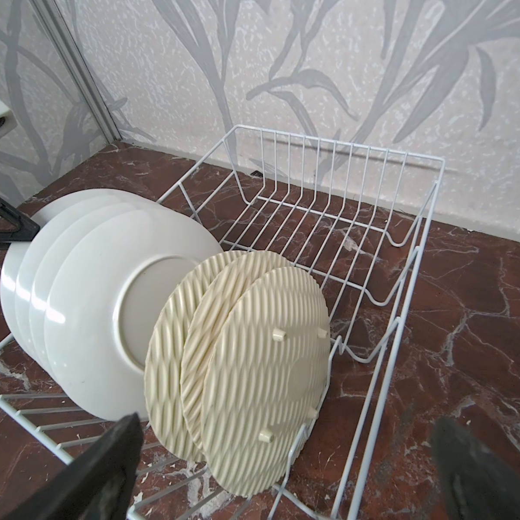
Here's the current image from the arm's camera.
Operator: Still short of the woven plates at column 259, row 360 after the jaws advance 16 cm straight ahead?
Robot: nope
Operator: Where does the woven plates at column 259, row 360 sit laterally compared with the fingertips?
Robot: left 1.9 cm
